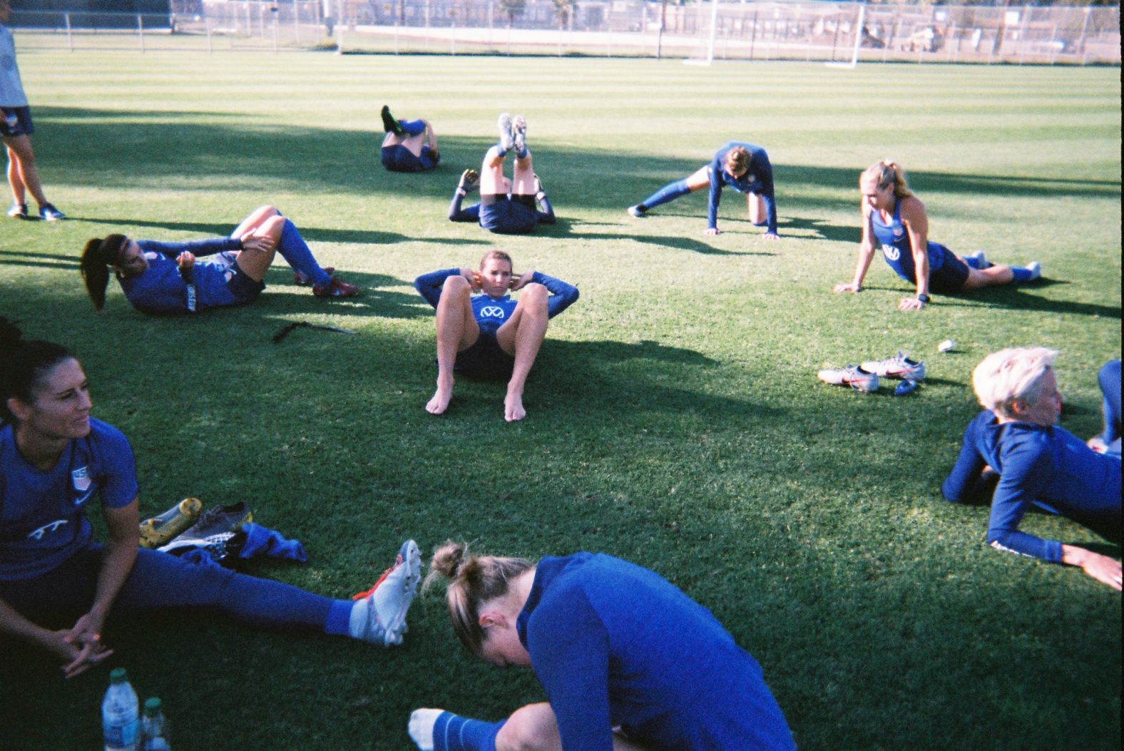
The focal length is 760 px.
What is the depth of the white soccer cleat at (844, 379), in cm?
461.3
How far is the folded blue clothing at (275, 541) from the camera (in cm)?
305.1
